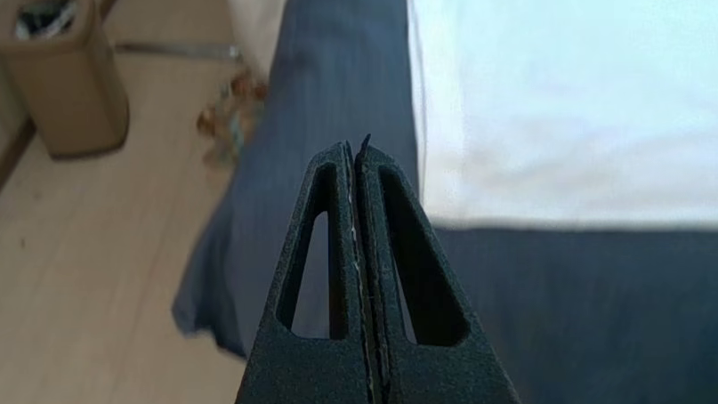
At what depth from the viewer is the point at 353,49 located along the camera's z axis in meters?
0.46

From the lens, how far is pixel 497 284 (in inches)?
15.30

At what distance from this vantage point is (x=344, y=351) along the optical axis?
0.271ft

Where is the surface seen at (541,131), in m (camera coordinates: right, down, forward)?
(0.122, -0.048, 0.403)

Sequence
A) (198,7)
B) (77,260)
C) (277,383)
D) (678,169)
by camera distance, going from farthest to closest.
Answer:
(198,7)
(77,260)
(678,169)
(277,383)

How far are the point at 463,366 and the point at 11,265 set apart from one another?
1.15 meters

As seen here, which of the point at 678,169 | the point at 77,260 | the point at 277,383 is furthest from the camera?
the point at 77,260

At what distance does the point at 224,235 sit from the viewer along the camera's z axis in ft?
1.38

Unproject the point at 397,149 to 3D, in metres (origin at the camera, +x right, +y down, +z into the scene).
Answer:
(0.025, -0.036, 0.398)

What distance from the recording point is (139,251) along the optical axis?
3.433 feet

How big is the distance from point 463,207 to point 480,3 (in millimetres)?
198

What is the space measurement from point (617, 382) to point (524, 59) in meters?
0.24

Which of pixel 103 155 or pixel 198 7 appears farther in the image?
pixel 198 7

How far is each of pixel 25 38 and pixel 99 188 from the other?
0.32 metres

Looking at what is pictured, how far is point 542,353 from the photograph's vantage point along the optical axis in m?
0.42

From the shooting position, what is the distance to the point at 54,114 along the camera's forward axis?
109.4cm

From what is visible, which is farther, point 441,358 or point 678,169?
point 678,169

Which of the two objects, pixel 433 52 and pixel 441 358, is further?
pixel 433 52

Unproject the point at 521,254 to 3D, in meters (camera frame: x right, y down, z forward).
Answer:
(0.102, 0.033, 0.381)

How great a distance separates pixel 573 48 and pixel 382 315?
0.41 metres

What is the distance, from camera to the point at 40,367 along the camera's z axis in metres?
0.91

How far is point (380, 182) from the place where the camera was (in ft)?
0.36

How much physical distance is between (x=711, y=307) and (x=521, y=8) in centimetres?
25.6
